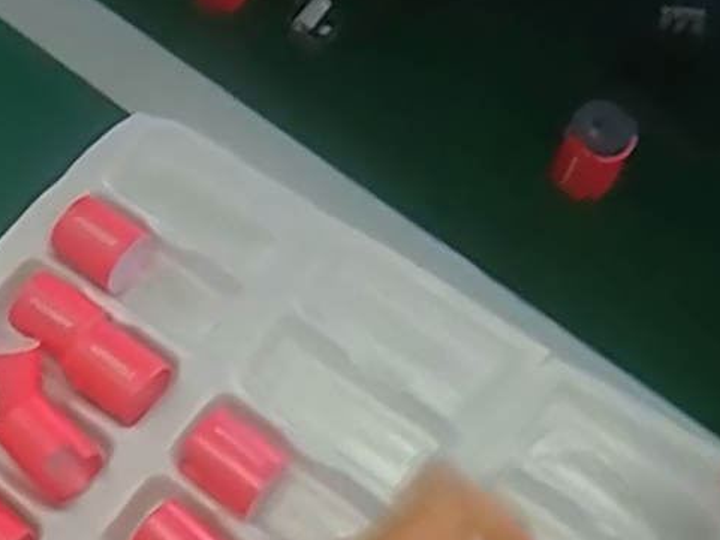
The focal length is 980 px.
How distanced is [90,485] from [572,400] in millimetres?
204

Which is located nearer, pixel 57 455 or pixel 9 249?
pixel 57 455

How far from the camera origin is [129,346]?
0.403m

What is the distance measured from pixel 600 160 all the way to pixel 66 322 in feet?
0.834

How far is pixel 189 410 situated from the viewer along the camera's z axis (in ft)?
1.325

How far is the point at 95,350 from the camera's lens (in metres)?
0.397

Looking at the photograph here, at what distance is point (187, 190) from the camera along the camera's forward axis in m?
0.459

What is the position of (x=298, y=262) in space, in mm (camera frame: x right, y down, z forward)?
(-28, -3, 438)

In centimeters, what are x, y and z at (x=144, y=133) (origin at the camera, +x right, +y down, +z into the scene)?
(-10.3, -6.5, 46.5)

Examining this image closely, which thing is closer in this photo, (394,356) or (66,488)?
(66,488)

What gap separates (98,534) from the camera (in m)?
0.379

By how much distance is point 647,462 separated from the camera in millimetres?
419

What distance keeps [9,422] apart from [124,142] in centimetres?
15.0

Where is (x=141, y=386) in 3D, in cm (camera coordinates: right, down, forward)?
(-9.0, 4.8, 39.5)

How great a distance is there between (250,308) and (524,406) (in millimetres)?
124

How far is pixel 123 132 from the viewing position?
465mm

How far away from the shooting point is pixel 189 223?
1.487 ft

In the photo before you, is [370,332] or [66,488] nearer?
[66,488]

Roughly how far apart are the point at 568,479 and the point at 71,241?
235 millimetres

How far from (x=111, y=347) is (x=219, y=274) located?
6.7 centimetres

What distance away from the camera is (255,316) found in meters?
0.430
